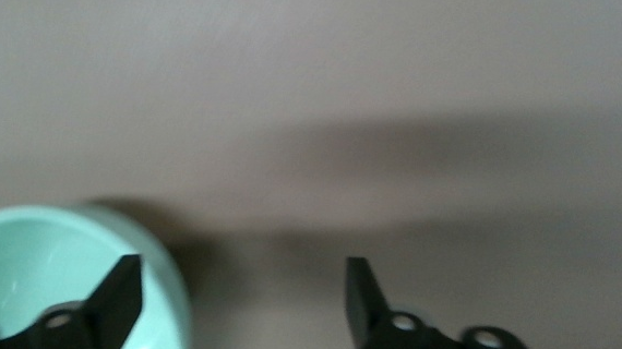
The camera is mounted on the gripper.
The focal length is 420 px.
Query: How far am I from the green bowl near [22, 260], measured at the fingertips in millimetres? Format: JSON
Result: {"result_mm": 168}
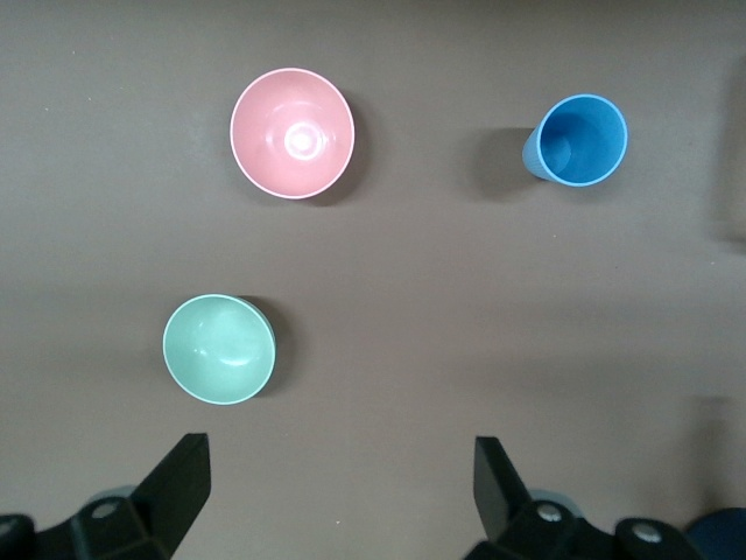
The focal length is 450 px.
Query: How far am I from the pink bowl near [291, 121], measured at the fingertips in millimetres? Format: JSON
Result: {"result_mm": 440}
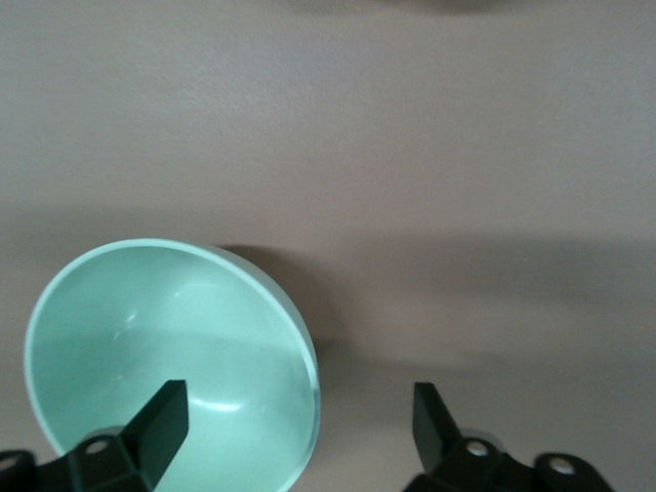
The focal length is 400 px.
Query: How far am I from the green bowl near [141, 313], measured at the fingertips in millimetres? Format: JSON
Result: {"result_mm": 104}
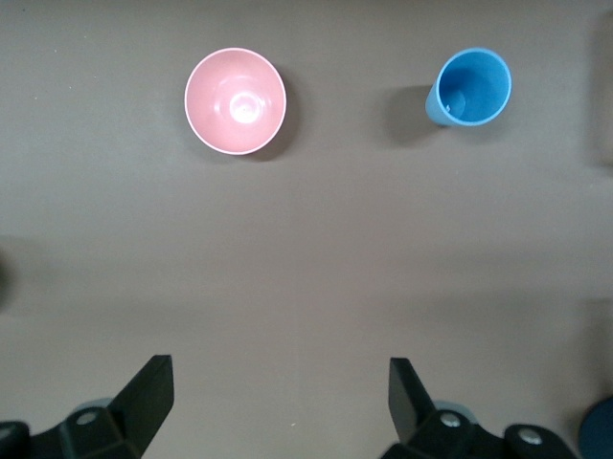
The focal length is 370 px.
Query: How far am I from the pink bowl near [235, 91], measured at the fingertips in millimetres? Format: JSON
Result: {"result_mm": 449}
